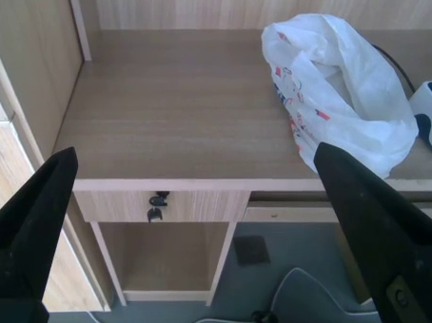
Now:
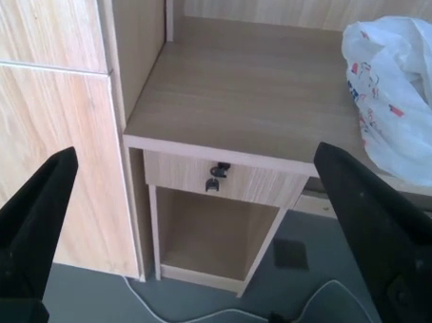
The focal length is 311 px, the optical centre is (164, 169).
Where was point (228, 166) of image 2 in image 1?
[167, 194]
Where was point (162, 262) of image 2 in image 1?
[124, 289]
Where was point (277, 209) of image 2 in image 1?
[227, 223]
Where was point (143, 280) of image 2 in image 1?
[108, 310]
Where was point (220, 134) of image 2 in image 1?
[152, 161]
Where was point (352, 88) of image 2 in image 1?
[279, 91]
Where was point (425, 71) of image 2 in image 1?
[343, 64]
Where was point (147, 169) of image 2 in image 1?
[83, 208]
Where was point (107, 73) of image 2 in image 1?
[7, 119]
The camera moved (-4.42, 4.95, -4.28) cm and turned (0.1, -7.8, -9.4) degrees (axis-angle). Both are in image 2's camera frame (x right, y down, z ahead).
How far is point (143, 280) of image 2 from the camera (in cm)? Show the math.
In image 1: (108, 310)
Lens distortion: small
Corrected for the turn = (108, 310) rotated by (-0.1, 7.8, 9.4) degrees = (129, 300)
Parallax in y = 300 − 280 = 20 px
Pixels from centre = 300 − 169 = 131 px
Depth = (focal length × move down − pixels from centre × move ahead) ÷ parallax = (311 × 4.95 − 131 × (-4.28)) ÷ 20 = (1539.45 − (-560.68)) ÷ 20 = 2100.13 ÷ 20 = 105.0 cm
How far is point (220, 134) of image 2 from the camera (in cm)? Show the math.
In image 1: (152, 161)
Lens distortion: small
Corrected for the turn = (152, 161) rotated by (-0.1, 7.8, 9.4) degrees = (196, 163)
Parallax in y = 163 − 134 = 29 px
Pixels from centre = 163 − 169 = -6 px
Depth = (focal length × move down − pixels from centre × move ahead) ÷ parallax = (311 × 4.95 − (-6) × (-4.28)) ÷ 29 = (1539.45 − 25.68) ÷ 29 = 1513.77 ÷ 29 = 52.2 cm
